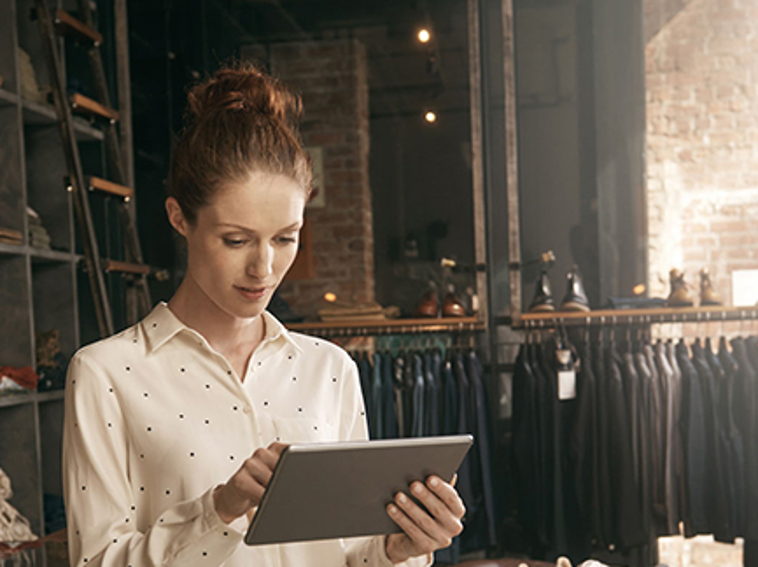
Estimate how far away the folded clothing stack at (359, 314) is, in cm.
442.6
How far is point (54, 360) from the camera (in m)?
4.04
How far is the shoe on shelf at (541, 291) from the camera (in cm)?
427.7
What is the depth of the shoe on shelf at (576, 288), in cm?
423.4
